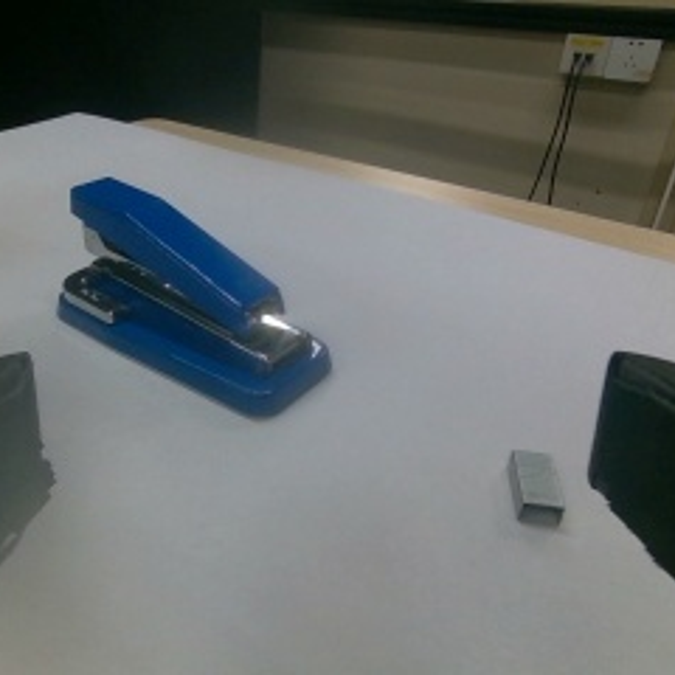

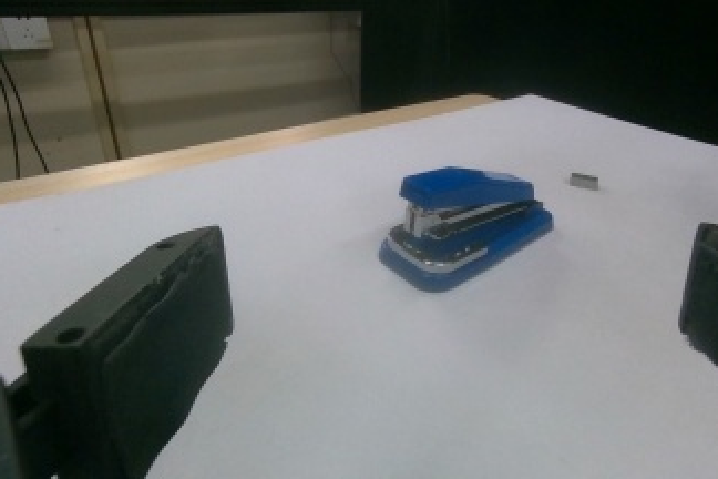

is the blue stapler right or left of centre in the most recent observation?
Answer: right
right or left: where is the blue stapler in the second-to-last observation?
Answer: left
